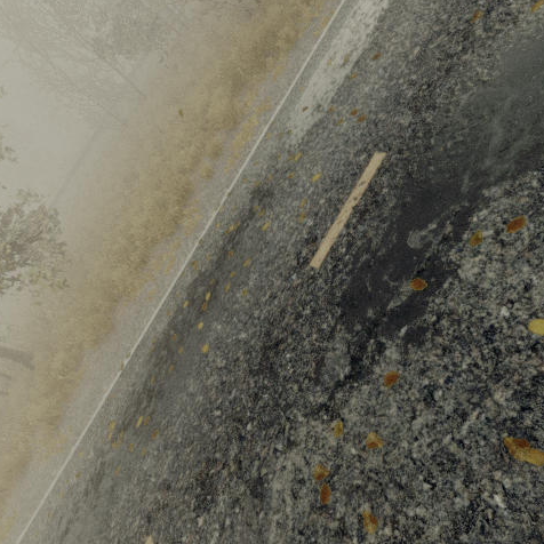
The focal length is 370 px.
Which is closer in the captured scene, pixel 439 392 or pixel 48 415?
pixel 439 392

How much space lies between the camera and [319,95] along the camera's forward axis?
20.1 ft

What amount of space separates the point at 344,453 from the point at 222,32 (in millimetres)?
15357

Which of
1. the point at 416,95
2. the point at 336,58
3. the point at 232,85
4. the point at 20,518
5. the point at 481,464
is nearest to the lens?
the point at 481,464

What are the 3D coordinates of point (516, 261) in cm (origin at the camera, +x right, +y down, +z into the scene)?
(176, -7, 253)

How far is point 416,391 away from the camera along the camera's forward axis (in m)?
2.59

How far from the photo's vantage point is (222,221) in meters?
6.71

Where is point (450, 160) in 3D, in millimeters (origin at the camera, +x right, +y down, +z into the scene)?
(1674, -1029, 3384)

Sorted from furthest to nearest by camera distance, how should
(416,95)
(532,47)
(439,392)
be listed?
(416,95) > (532,47) > (439,392)

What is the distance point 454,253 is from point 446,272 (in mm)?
178

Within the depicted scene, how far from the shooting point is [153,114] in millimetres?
17128

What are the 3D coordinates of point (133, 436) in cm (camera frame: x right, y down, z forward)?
(-201, 241, 532)

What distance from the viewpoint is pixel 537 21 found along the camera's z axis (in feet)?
11.2

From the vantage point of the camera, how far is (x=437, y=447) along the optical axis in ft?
7.62

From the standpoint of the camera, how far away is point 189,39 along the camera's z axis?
728 inches

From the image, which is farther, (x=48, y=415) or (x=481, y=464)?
(x=48, y=415)

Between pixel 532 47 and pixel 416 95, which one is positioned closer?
pixel 532 47

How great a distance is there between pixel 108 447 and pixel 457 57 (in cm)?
707

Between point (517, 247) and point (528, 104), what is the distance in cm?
138

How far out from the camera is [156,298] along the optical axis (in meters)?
7.83

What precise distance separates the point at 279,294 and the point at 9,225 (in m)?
11.3

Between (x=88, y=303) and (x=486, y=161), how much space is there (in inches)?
397

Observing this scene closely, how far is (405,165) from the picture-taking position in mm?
3794
